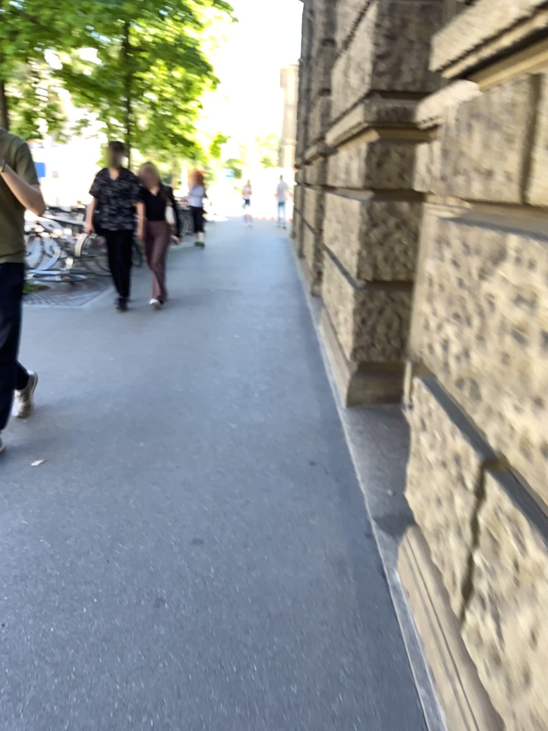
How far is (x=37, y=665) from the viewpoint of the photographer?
70.9 inches

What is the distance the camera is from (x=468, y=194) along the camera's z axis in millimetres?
1528

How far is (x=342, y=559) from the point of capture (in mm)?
2312

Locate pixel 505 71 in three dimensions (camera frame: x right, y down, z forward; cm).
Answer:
(57, -73, 153)

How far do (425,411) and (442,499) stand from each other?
312mm

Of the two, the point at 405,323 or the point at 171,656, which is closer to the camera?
the point at 171,656

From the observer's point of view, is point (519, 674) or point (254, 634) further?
point (254, 634)

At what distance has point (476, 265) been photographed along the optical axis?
145cm

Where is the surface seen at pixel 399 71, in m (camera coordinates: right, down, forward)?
(0.67, -1.57, 3.31)

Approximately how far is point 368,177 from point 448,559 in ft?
8.10

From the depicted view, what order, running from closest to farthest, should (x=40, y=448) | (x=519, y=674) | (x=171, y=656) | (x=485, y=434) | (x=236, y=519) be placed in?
(x=519, y=674)
(x=485, y=434)
(x=171, y=656)
(x=236, y=519)
(x=40, y=448)

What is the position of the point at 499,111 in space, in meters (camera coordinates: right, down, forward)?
(0.49, -0.56, 1.35)

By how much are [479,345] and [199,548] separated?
1433 mm

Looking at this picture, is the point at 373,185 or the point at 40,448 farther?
the point at 373,185

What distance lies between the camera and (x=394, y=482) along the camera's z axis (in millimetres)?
2875

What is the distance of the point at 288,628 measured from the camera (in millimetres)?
1957

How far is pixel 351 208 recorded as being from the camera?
4.48 m

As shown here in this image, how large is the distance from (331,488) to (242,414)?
104cm

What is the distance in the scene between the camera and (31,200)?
2.94 metres

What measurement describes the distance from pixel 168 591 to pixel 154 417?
65.1 inches

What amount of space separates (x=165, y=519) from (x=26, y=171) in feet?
5.95

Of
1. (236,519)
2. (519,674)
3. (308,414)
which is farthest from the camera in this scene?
(308,414)

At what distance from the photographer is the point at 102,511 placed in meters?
2.62
